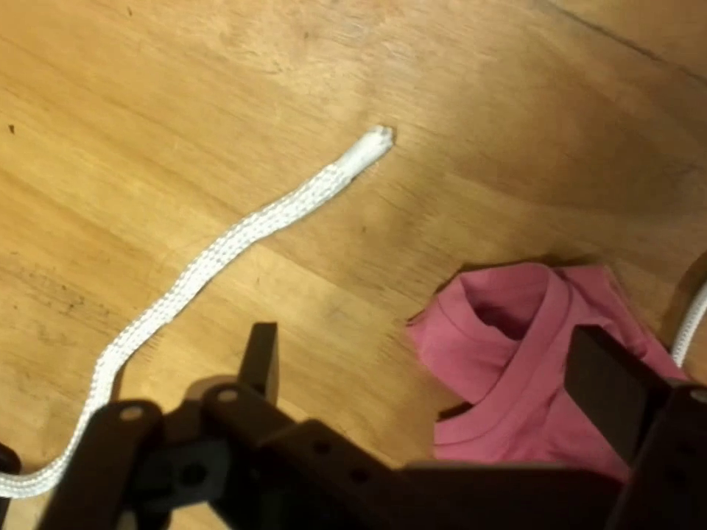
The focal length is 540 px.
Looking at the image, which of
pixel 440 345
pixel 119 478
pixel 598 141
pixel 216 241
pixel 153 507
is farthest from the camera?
pixel 216 241

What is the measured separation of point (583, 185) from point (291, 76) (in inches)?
5.51

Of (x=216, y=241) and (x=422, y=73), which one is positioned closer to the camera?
(x=422, y=73)

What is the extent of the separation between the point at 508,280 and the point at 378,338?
0.239 feet

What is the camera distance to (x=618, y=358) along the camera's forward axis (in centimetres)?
13.9

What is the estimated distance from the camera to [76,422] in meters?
0.337

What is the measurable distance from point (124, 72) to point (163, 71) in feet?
0.070

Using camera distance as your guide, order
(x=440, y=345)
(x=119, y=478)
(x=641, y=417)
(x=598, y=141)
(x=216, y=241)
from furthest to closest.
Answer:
(x=216, y=241)
(x=440, y=345)
(x=598, y=141)
(x=641, y=417)
(x=119, y=478)

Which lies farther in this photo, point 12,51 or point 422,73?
point 12,51

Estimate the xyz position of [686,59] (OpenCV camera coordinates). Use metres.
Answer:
(0.131, -0.081, 0.222)

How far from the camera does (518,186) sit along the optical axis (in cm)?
24.7

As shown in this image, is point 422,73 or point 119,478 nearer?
point 119,478

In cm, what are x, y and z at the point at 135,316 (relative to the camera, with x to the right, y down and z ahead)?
(-12.6, 3.0, 30.5)

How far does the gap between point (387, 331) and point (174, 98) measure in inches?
6.25

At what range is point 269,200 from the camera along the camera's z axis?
0.270m

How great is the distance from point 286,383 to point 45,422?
17.3 centimetres

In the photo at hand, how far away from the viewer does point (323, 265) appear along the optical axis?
0.904 ft

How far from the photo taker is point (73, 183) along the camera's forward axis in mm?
287

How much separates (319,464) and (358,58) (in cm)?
20.0

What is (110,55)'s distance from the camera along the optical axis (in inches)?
10.32

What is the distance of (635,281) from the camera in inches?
9.89

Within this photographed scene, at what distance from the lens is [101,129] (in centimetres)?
27.4

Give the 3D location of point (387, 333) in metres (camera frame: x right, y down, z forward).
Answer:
(0.017, 0.036, 0.281)
